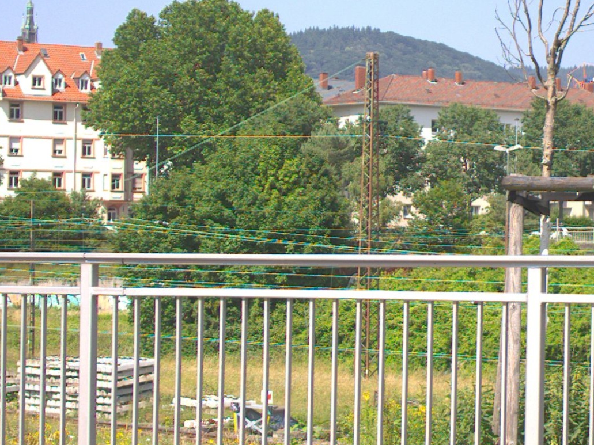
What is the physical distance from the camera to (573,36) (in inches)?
422

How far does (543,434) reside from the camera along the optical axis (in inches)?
430

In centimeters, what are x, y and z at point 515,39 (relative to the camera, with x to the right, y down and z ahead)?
(121, -101, 1090)

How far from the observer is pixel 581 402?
10.9 meters

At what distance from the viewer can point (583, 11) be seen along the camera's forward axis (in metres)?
10.7

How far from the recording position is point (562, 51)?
10928 mm

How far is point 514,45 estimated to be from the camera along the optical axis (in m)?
10.8

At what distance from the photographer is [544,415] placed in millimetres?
10986

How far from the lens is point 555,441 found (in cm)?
886

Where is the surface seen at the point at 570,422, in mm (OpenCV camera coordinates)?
(1468, 1067, 10565)

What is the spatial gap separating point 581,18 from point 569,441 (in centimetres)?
229

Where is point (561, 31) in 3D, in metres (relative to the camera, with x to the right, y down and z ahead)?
(1.50, -1.08, 11.16)

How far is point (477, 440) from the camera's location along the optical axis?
36.3 feet
